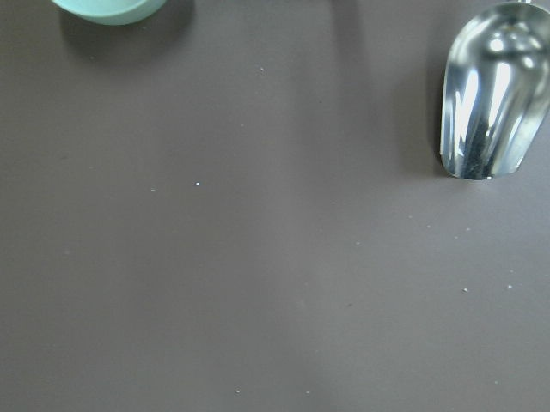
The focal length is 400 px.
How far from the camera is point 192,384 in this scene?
1.230ft

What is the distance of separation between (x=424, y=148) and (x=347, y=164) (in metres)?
0.074

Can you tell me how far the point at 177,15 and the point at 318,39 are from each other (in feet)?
0.460

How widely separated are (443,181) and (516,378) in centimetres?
19.2

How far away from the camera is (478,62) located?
34.6cm

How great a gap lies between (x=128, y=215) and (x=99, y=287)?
2.95 inches

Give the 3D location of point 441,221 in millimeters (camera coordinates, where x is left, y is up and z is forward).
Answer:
(-154, -16, 370)

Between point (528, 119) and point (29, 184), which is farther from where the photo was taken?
point (29, 184)

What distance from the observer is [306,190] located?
0.377 meters

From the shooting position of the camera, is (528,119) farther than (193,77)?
No

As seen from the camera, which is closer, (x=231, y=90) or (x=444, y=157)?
(x=444, y=157)

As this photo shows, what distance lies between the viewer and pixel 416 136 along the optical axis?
1.230 feet

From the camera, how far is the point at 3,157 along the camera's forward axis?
15.45 inches

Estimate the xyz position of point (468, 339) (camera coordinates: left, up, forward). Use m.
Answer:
(-0.177, -0.124, 0.365)

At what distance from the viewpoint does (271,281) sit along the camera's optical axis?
37.5cm

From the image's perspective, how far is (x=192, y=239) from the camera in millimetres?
380

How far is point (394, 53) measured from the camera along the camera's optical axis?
1.243ft

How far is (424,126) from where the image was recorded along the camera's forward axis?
375 millimetres

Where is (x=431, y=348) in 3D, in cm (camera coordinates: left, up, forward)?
(-14.4, -13.2, 36.6)

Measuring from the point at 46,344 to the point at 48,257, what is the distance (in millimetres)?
84

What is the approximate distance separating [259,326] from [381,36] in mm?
299
